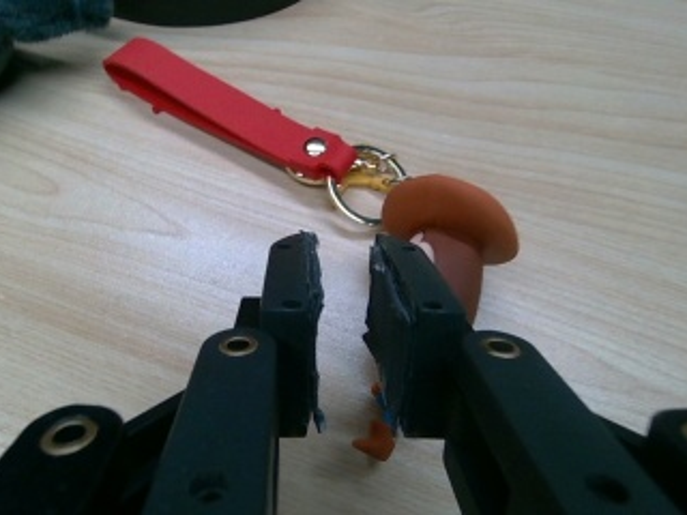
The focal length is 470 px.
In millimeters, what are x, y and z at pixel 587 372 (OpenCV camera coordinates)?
(68, 32, 137)

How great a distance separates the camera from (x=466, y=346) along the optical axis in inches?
2.93

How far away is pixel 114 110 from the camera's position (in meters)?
0.17

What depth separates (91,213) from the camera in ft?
0.49

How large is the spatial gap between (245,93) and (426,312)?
143 mm

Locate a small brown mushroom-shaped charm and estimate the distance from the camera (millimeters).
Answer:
[451, 219], 122 millimeters

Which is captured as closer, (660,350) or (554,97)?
(660,350)

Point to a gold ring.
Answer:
[361,183]

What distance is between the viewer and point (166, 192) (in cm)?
15.6

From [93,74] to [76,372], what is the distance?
0.418 feet

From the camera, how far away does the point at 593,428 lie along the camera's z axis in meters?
0.06

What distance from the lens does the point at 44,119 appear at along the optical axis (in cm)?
16.9

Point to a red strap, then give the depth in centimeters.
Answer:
(215, 101), 16.5 centimeters

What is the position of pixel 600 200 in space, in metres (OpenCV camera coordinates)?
(0.089, -0.020, 0.171)

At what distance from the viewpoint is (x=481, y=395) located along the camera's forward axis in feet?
0.22

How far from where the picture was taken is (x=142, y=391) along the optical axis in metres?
0.12

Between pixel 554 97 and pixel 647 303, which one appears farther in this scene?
pixel 554 97

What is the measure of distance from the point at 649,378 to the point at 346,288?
8.8cm

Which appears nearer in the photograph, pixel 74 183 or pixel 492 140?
pixel 74 183

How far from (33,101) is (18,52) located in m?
0.03
